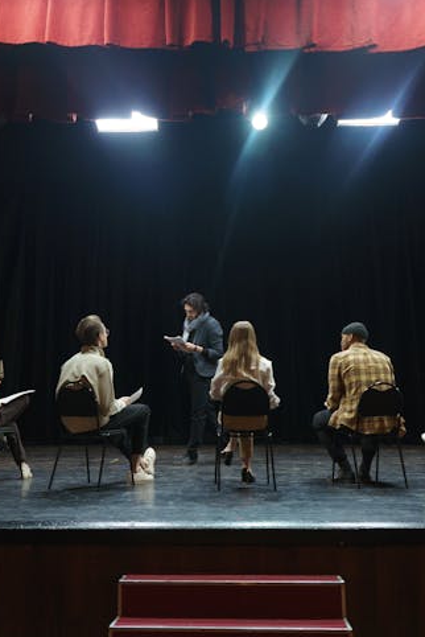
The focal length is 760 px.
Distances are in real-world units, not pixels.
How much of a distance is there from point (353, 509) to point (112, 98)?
302cm

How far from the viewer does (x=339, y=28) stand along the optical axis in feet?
12.8

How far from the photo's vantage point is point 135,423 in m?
5.69

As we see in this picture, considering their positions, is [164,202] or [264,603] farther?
[164,202]

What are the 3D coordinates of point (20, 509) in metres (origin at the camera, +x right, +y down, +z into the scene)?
(-1.09, 1.08, 4.39)

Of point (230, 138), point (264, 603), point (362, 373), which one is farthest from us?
point (230, 138)

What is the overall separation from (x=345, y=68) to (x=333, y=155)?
398 centimetres

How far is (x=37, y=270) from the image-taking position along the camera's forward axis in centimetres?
901

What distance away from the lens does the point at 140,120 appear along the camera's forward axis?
27.0 feet

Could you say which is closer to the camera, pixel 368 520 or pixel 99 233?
pixel 368 520

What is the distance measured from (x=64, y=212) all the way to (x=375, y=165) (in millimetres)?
3711

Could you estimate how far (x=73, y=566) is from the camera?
3.64 metres

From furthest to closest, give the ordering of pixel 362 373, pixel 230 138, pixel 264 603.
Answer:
pixel 230 138
pixel 362 373
pixel 264 603

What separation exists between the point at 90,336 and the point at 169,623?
263 centimetres

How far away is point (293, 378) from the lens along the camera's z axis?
8802mm

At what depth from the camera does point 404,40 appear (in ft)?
12.7

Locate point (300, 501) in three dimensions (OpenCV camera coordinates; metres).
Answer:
(0.53, 1.11, 4.65)

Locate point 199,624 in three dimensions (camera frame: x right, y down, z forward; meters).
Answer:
(-0.05, 1.34, 3.38)

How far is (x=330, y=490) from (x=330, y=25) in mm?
2981

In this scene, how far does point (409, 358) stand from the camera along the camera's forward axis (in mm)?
8744

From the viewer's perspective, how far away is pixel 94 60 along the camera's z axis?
4.82 meters

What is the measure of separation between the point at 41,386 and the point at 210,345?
2.97 meters

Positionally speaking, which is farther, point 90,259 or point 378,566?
point 90,259
